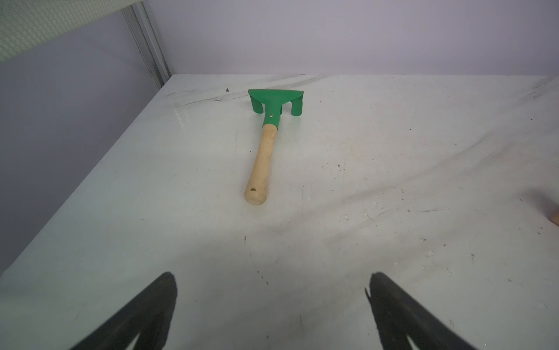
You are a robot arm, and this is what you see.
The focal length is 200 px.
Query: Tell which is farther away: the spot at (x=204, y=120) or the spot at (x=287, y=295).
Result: spot at (x=204, y=120)
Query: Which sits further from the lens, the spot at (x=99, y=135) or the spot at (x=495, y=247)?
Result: spot at (x=99, y=135)
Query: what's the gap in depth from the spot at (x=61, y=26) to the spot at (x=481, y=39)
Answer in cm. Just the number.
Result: 21.0
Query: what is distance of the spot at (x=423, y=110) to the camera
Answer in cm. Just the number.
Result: 28.8
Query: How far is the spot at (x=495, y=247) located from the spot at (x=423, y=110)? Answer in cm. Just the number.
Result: 19.3
